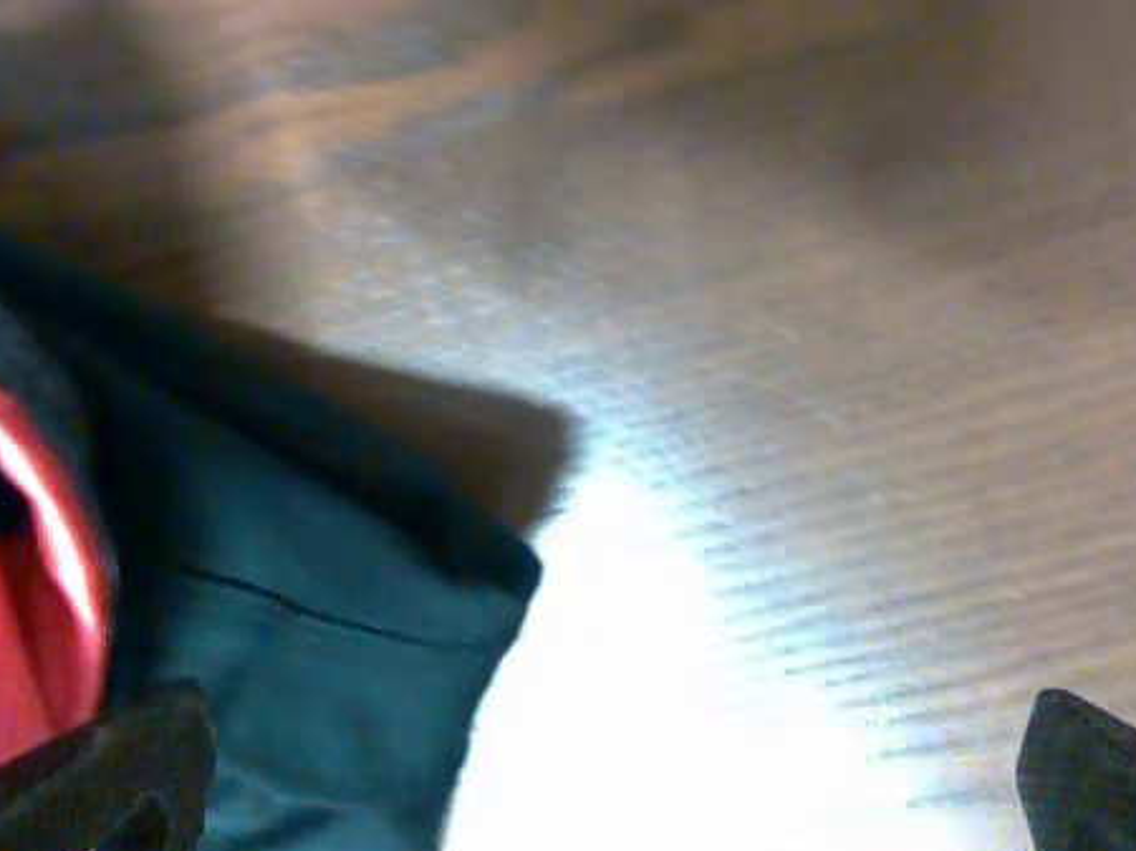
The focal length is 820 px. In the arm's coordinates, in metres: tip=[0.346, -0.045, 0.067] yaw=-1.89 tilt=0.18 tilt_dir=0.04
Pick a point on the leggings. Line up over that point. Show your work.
Leggings: at (294, 607)
Where the gripper would land: (642, 520)
Error right in the image ≈ -0.065 m
Error up in the image ≈ -0.012 m
Image right, in the arm's axes = (cos(yaw), sin(yaw)) = (cos(-1.89), sin(-1.89)) = (-0.314, -0.949)
Image up, in the arm's axes = (-sin(yaw), cos(yaw)) = (0.949, -0.314)
Move = error right × image right + error up × image up = -0.065 × (-0.314, -0.949) + (-0.012) × (0.949, -0.314) = (0.009, 0.065) m
Goal = tip + move = (0.346, -0.045) + (0.009, 0.065) = (0.355, 0.020) m
Length of the move = √(0.009² + 0.065²) = 0.066 m
Lined up before the move (within 0.02 m)? 0.066 ≥ 0.02, so no
